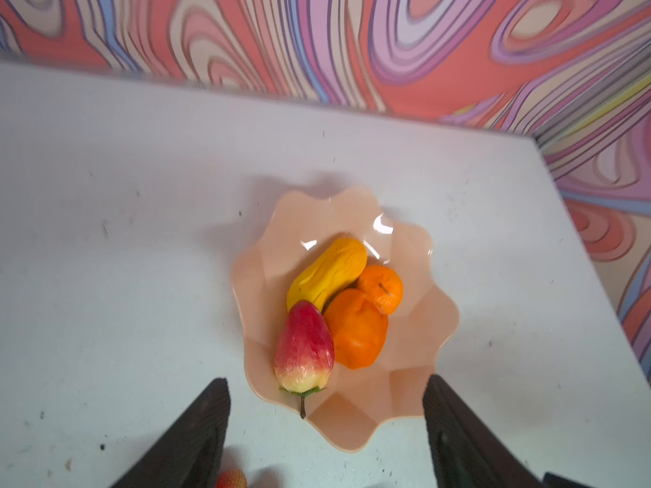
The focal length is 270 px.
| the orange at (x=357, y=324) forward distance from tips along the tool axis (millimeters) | 146 |
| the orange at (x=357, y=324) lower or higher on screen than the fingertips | higher |
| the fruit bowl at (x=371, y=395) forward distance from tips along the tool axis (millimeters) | 128 |
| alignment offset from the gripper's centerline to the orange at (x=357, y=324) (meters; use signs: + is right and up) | (0.038, -0.104) |
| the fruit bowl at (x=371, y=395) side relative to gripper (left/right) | right |
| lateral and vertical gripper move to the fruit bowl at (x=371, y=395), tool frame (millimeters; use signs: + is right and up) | (54, -179) |
